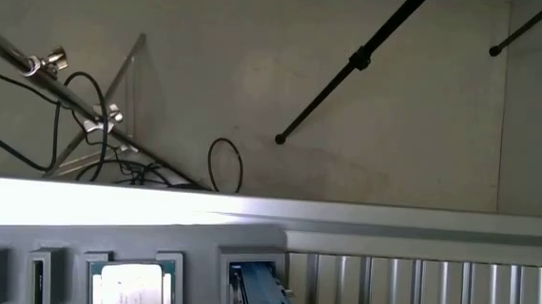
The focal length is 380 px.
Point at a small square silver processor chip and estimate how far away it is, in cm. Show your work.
Location: (130, 290)
Edges: (101, 299), (163, 296)
Apparent size = √((163 - 101)² + (299 - 296)²) = 62 px
Real size ≈ 3.9 cm
Distance from the camera = focal length · real size / apparent size = 380 · 3.9 / 62 = 23.9 cm
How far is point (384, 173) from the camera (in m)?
1.14
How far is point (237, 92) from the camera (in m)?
1.11
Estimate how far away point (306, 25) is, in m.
1.15
